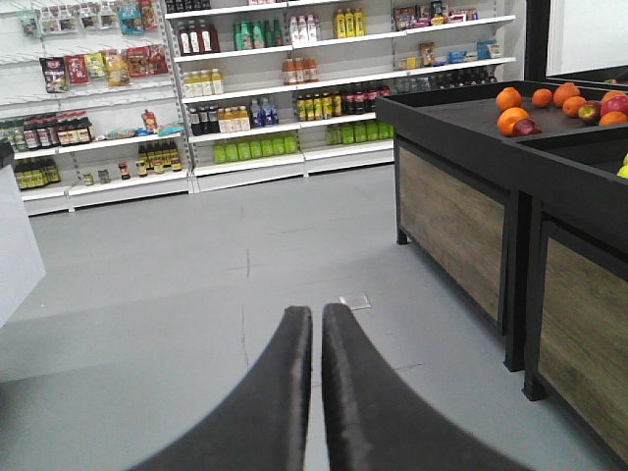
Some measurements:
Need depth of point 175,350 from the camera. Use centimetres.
186.2 centimetres
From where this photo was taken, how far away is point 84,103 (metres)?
3.948 metres
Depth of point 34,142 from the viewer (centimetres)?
379.3 centimetres
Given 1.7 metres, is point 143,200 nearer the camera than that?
nope
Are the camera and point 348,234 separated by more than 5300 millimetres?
nope
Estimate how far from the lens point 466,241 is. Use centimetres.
170.9 centimetres
